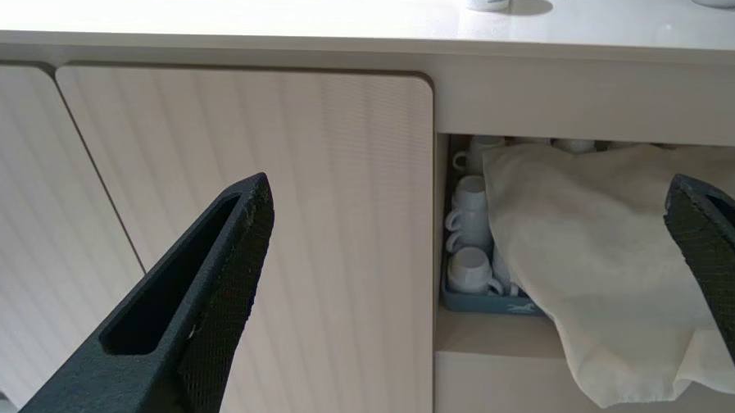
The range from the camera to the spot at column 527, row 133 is 21.8 inches.
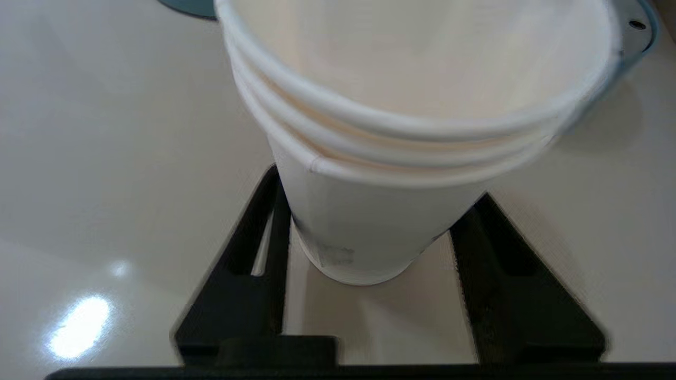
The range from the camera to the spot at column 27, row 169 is 6.1 inches.
